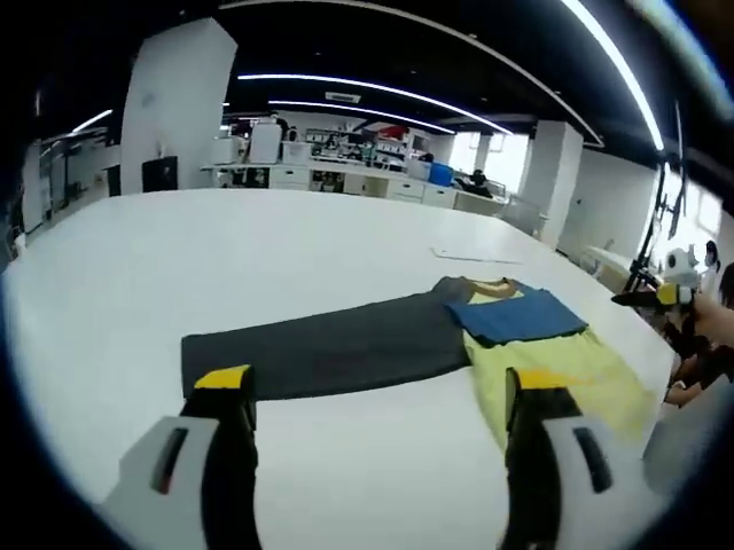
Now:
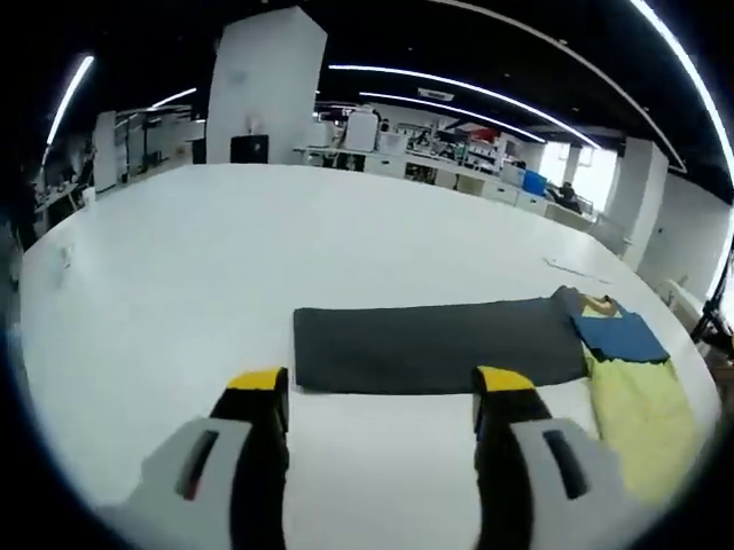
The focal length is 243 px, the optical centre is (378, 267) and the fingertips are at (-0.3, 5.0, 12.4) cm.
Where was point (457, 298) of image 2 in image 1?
[336, 304]
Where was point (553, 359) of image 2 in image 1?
[436, 351]
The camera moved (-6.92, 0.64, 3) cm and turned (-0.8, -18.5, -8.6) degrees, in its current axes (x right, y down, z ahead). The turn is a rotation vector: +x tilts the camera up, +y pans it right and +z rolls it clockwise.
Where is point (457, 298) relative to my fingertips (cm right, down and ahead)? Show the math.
Match in image 1: (336, 304)
Lens distortion: too large to triangulate
Depth by eye ≈ 28.2 cm
Right of the camera ≈ 9.6 cm
Down from the camera ≈ 3.7 cm
From the fingertips = (right, down, depth) - fingertips = (9.6, 3.7, 28.2) - (-0.3, 5.0, 12.4) = (9.9, -1.3, 15.8) cm
Between the fingers? no
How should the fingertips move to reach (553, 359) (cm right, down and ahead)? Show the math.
Match in image 1: (436, 351)
Lens distortion: too large to triangulate
Depth by eye ≈ 20.0 cm
Right of the camera ≈ 19.2 cm
Down from the camera ≈ 10.0 cm
From the fingertips = (right, down, depth) - fingertips = (19.2, 10.0, 20.0) - (-0.3, 5.0, 12.4) = (19.5, 5.0, 7.6) cm
Between the fingers? no
